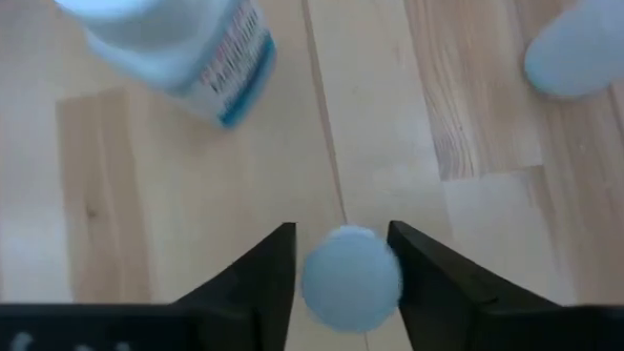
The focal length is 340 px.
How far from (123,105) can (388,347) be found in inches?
6.57

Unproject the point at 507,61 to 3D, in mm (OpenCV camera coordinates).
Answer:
(88, -51, 151)

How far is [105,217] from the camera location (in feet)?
0.529

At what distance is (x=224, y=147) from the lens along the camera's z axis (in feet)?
0.523

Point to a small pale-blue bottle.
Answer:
[351,280]

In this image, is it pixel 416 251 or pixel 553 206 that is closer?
pixel 416 251

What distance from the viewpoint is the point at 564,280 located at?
13.9 cm

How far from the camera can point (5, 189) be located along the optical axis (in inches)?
6.61

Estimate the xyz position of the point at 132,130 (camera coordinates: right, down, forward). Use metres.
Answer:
(-0.087, -0.022, 0.165)

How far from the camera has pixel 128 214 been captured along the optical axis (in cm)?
16.0

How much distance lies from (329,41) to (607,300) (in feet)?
0.533

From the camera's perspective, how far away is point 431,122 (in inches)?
5.97

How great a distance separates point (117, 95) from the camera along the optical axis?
0.168 m

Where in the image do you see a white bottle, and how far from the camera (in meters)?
(175, 39), 0.095 meters

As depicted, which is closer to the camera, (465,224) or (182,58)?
(182,58)

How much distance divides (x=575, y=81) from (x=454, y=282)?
11.2 cm

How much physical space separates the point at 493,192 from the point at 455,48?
67mm

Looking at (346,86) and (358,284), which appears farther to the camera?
(346,86)

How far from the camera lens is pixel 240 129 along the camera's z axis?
0.160 meters
